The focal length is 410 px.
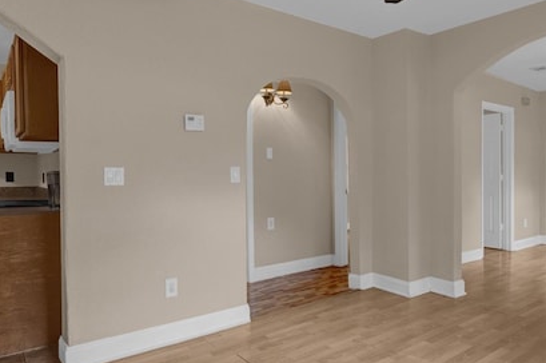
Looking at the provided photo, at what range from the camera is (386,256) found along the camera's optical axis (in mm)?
4285

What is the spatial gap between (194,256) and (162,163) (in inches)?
30.0

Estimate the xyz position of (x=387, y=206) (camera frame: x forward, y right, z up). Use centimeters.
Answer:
(426, 124, -26)

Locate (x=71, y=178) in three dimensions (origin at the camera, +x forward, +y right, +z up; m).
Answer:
(2.80, -1.29, 0.02)

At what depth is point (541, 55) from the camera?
4.67 meters

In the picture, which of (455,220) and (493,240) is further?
(493,240)

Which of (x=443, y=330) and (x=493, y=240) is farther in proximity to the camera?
(x=493, y=240)

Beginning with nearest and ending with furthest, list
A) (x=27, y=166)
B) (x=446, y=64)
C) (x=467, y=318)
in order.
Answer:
(x=467, y=318), (x=446, y=64), (x=27, y=166)

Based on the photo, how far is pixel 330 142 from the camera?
559 cm

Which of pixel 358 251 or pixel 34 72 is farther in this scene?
pixel 358 251

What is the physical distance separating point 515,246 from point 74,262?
6.25 meters

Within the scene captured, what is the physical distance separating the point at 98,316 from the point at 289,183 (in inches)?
112

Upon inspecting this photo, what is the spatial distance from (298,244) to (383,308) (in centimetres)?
178

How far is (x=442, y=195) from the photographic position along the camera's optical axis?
4033 mm

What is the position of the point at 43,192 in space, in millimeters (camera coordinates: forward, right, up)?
(5771, -3009, -151)

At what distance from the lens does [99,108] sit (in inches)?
114

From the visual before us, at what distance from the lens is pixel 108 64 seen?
9.61 ft

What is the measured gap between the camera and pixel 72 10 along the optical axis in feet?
9.24

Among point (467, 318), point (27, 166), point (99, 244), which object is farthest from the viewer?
point (27, 166)

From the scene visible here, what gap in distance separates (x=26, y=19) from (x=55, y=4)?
0.67 ft

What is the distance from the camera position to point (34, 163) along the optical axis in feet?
19.4

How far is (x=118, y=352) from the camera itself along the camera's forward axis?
9.63 feet

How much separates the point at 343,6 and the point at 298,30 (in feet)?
1.67
